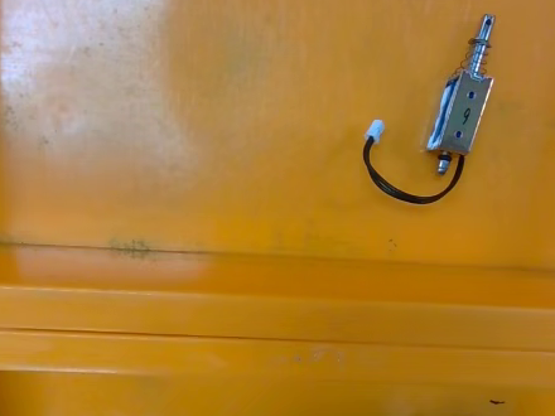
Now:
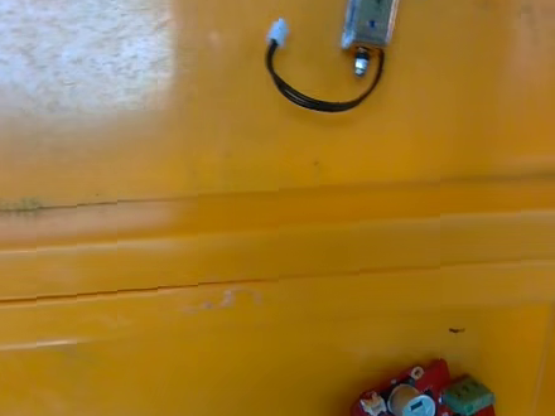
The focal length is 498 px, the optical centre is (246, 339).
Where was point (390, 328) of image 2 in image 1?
[436, 392]
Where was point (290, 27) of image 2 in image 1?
[386, 127]
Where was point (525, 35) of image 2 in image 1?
out of view
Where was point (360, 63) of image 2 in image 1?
[442, 164]
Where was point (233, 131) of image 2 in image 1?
[324, 206]
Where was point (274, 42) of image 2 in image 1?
[371, 138]
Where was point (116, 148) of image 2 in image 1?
[221, 208]
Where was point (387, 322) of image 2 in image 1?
[435, 387]
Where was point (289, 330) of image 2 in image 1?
[346, 383]
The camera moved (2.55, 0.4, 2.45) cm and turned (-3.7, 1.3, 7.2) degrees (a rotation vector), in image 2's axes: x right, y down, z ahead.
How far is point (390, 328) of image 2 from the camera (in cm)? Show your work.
In image 1: (436, 392)
Lens distortion: small
Without the rotation = (436, 392) rotated by (3.7, -1.3, -7.2) degrees = (426, 336)
Shift in x = 426 - 390 = 36 px
Pixels from centre = 426 - 246 = 180 px
Depth = (focal length * move right - pixels from centre * move ahead) / shift = (498 * 2.55 - 180 * 2.45) / 36 = (1269.9 - 441) / 36 = 828.9 / 36 = 23.0 cm
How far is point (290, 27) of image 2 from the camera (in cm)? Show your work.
In image 1: (386, 127)
Lens distortion: small
Without the rotation = (386, 127) rotated by (3.7, -1.3, -7.2) degrees = (348, 73)
Shift in x = 348 - 290 = 58 px
Pixels from centre = 348 - 246 = 102 px
Depth = (focal length * move right - pixels from centre * move ahead) / shift = (498 * 2.55 - 102 * 2.45) / 58 = (1269.9 - 249.9) / 58 = 1020 / 58 = 17.6 cm
